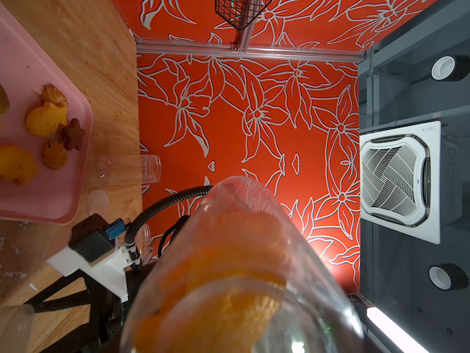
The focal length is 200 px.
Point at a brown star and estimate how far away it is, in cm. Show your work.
Position in the image: (73, 134)
Edge pixels: (63, 136), (85, 132)
Apparent size = √((85 − 63)² + (136 − 132)²) = 22 px
True size ≈ 3.6 cm
Distance = focal length × true size ÷ apparent size = 200 × 3.6 ÷ 22 = 32.7 cm
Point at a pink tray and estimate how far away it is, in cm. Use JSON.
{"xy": [13, 195], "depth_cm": 24.5}
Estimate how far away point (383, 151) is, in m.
1.964
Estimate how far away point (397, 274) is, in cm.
253.3
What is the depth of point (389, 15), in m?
0.654
